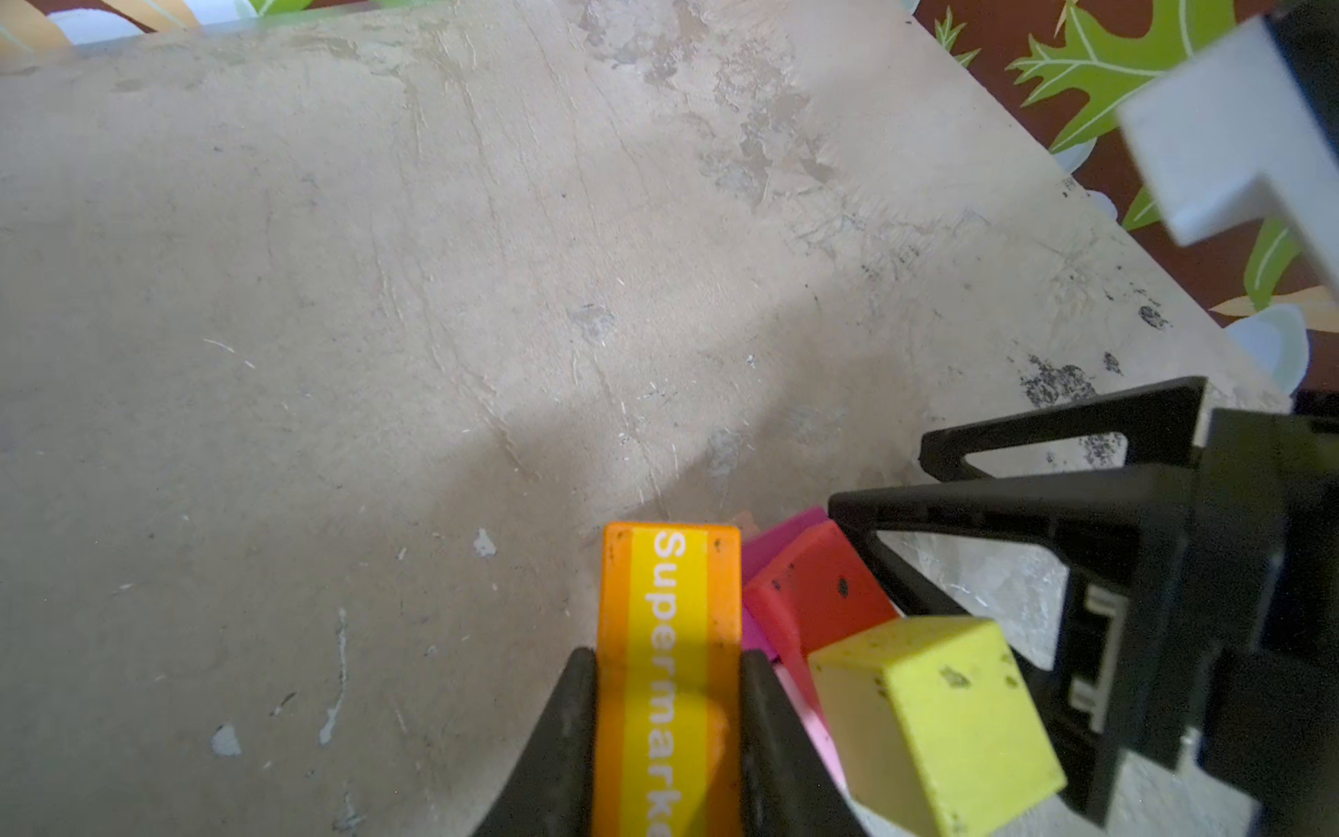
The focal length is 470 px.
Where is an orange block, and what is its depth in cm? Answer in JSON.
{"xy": [667, 649], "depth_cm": 9.0}
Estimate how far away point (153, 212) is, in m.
0.160
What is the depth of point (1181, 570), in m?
0.076
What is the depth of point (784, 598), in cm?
11.7
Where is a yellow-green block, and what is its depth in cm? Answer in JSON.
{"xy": [941, 742], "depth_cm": 8.5}
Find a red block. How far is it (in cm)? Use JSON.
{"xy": [816, 597], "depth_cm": 12.0}
